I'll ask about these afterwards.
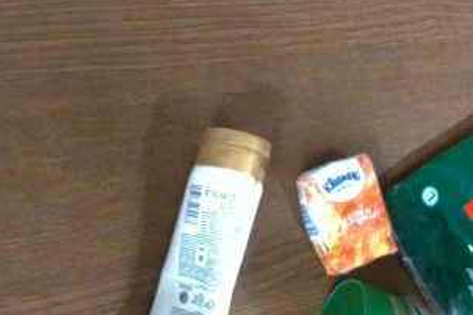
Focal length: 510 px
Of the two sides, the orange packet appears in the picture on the right.
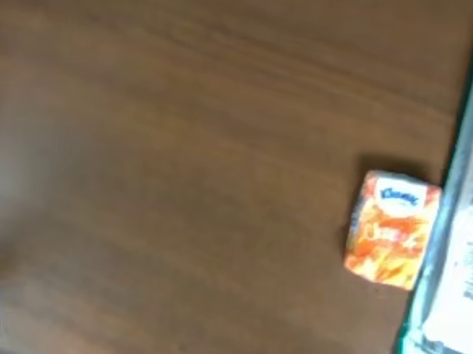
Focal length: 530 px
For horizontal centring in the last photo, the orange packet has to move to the left.
